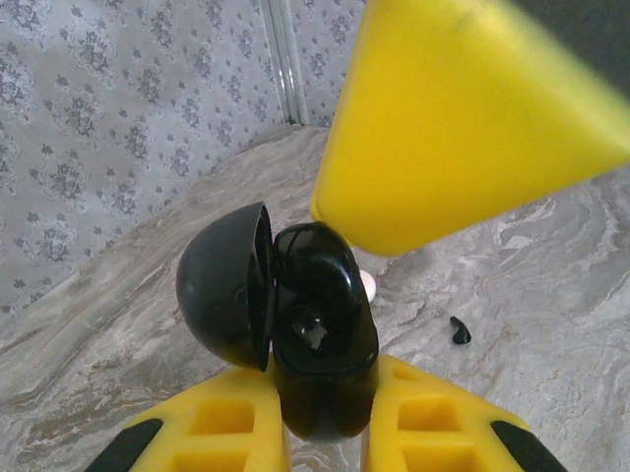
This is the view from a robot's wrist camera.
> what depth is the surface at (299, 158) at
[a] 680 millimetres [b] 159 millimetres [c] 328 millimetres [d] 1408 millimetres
a
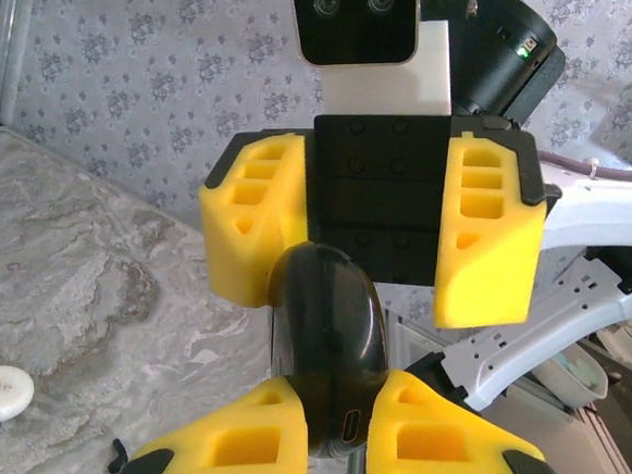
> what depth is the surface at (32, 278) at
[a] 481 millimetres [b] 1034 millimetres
a
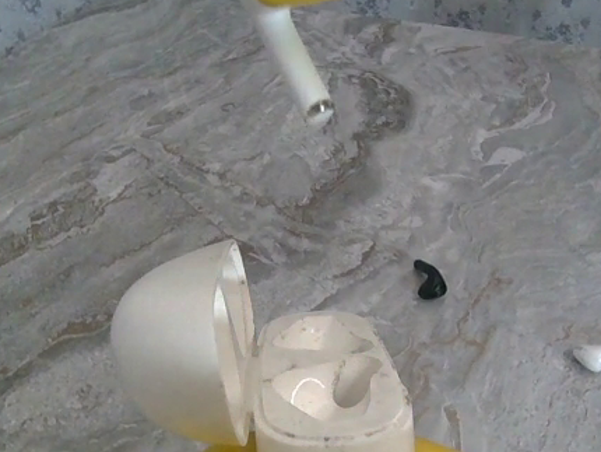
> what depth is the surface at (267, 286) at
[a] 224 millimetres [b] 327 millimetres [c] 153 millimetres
b
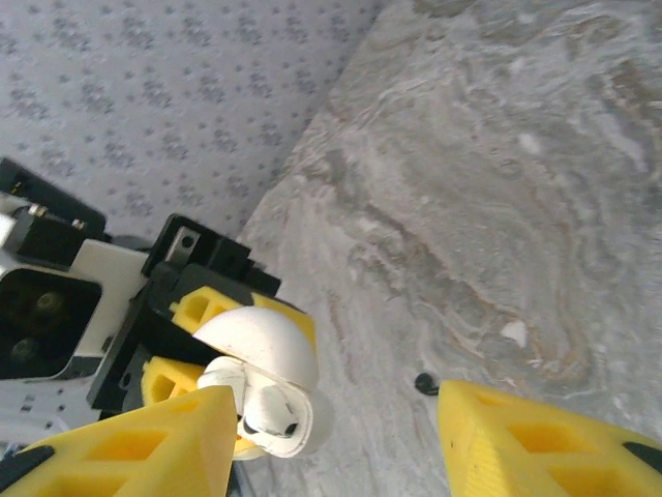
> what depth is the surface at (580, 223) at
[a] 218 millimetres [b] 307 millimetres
b
